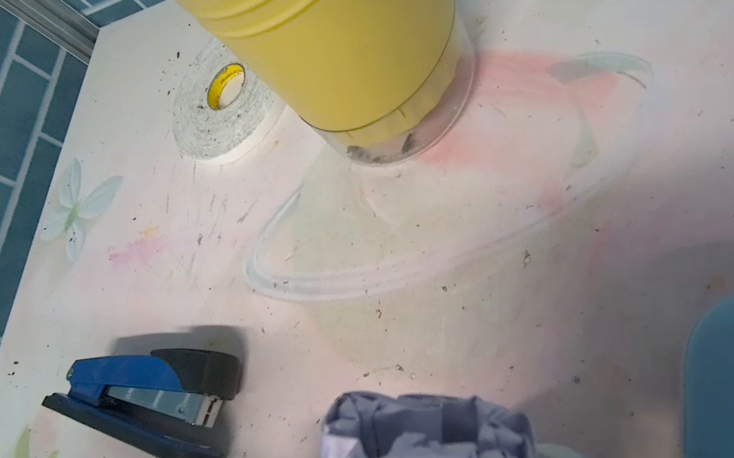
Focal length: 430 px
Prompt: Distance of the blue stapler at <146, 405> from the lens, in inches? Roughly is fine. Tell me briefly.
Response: The blue stapler at <146, 405> is at a depth of 11 in.

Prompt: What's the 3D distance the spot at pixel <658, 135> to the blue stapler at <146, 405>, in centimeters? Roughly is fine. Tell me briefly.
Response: distance from the spot at pixel <658, 135> to the blue stapler at <146, 405> is roughly 34 cm

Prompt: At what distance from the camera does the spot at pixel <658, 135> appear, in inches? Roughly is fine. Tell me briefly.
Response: The estimated depth of the spot at pixel <658, 135> from the camera is 8 in.

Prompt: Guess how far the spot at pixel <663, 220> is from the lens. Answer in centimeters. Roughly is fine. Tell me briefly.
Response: The spot at pixel <663, 220> is at a depth of 20 cm.

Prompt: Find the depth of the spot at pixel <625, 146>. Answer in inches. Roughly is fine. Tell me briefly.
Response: The camera is separated from the spot at pixel <625, 146> by 9 in.

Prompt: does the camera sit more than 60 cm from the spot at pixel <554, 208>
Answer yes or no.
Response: No.

